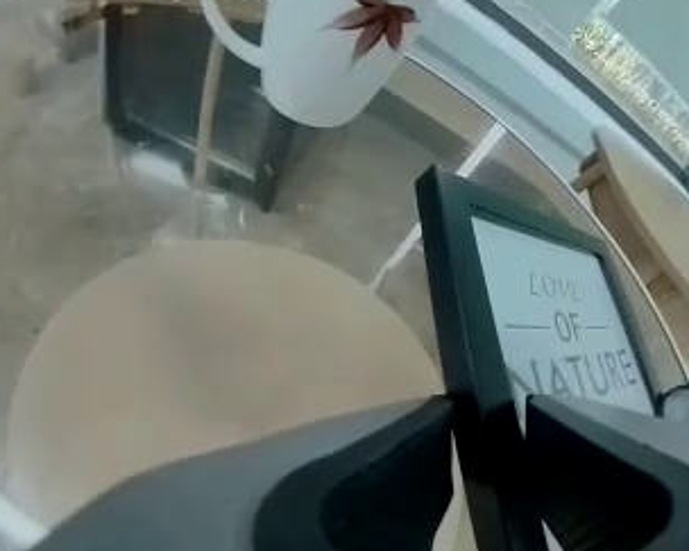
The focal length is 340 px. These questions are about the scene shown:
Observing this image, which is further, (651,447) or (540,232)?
(540,232)

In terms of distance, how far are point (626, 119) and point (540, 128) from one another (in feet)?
1.464

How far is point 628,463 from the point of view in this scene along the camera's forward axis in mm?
52

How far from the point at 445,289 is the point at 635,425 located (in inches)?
2.67

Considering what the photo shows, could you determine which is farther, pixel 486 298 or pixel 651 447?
pixel 486 298

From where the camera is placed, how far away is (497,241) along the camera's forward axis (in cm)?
11.3

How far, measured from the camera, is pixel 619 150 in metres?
0.444

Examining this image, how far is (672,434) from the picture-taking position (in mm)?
53

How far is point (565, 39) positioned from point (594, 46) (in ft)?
0.356

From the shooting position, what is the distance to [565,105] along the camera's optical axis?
703 millimetres

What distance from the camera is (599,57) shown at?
734 mm

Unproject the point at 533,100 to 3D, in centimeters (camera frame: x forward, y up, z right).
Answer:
(73.7, 47.2, 47.5)

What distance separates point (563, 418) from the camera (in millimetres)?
73

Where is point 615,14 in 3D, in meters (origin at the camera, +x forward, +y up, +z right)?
(0.588, 0.756, 0.701)

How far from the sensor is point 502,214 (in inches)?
4.63

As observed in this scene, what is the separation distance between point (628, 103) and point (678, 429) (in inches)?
51.27

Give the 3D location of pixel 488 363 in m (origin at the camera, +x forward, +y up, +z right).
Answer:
(0.098, -0.029, 0.042)

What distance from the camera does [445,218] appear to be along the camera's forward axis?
10.9 centimetres

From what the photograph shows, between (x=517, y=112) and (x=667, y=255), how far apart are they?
666 mm
